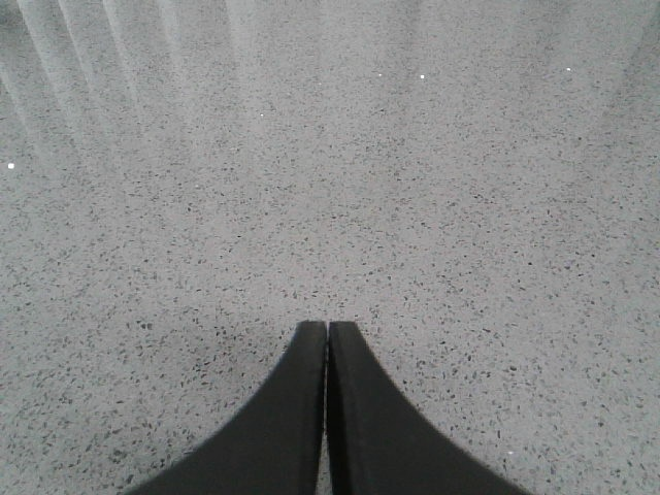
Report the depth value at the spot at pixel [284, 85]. Its depth is about 45.0 centimeters.
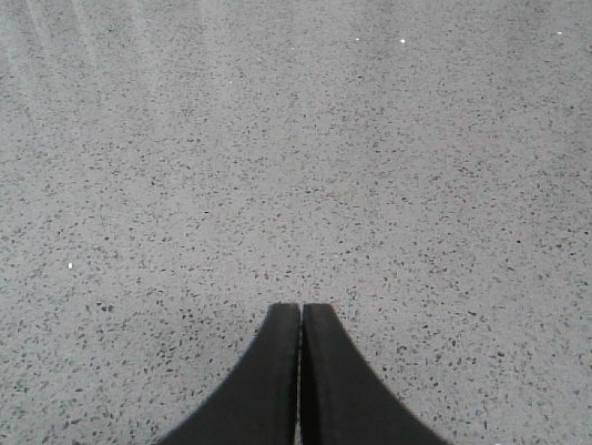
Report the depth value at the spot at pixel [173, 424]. Its depth is about 23.9 centimeters.
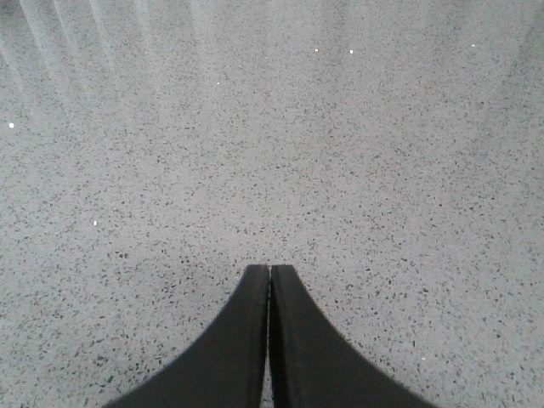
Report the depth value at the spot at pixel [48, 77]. Its depth is about 42.6 centimeters.
